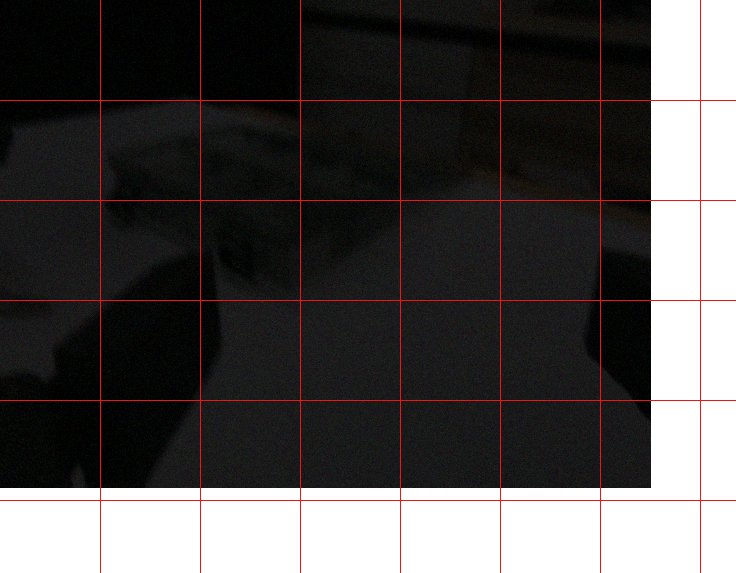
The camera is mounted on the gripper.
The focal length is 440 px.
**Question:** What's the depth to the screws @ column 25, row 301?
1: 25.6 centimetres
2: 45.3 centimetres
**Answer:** 1: 25.6 centimetres

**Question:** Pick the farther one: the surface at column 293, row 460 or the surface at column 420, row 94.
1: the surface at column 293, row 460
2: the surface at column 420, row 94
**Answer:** 2: the surface at column 420, row 94

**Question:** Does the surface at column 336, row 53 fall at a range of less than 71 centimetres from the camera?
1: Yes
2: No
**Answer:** 2: No

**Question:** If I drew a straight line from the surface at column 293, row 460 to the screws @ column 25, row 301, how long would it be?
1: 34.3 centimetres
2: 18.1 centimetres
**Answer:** 2: 18.1 centimetres

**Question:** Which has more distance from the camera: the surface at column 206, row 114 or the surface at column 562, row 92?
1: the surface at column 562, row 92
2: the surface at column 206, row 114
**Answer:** 1: the surface at column 562, row 92

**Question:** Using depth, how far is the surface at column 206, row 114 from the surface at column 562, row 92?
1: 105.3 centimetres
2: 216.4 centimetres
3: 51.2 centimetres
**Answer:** 1: 105.3 centimetres

